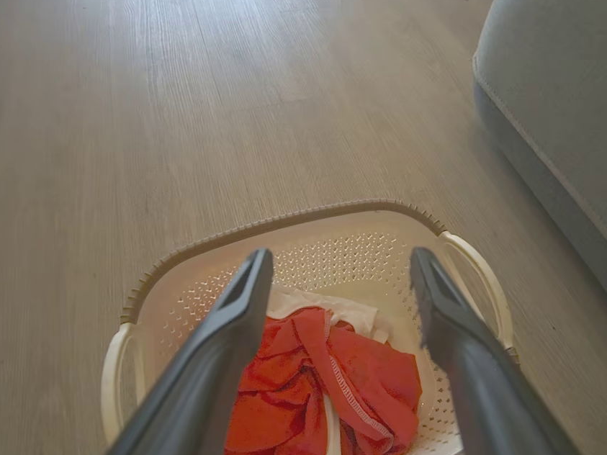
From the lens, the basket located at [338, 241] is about 38.3 centimetres away.
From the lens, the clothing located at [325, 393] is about 33.2 centimetres away.
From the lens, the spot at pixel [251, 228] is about 33.8 centimetres away.
